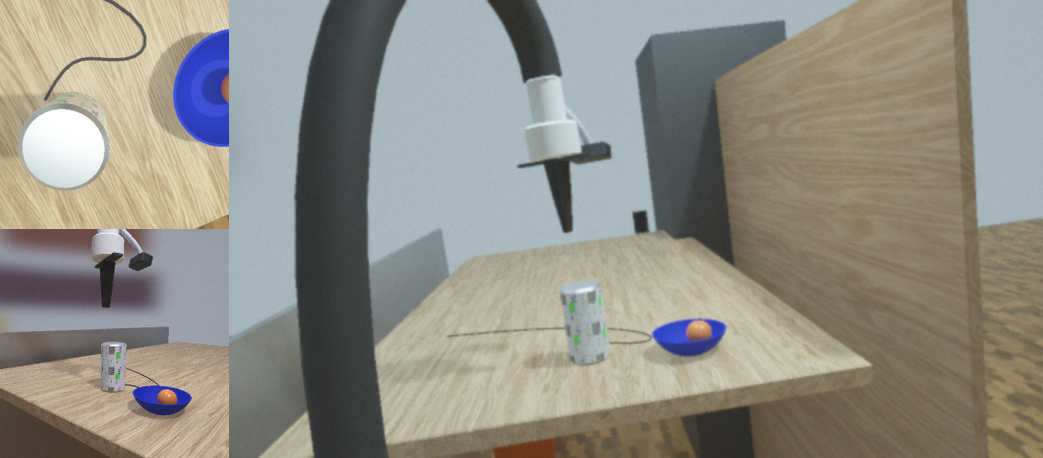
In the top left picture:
the can at (x=65, y=142) depth: 7.6 inches
point-to-point distance the bowl at (x=206, y=80)–the can at (x=65, y=142): 7.5 inches
sensor-to-bowl at (x=206, y=80) distance: 12.3 inches
straight-line distance pixel (x=223, y=124) to pixel (x=68, y=84): 7.1 inches
depth at pixel (x=17, y=50): 11.8 inches
pixel (x=68, y=84) camera depth: 12.1 inches
pixel (x=17, y=50)–pixel (x=166, y=140) distance: 7.6 inches
pixel (x=93, y=23) depth estimate: 11.9 inches
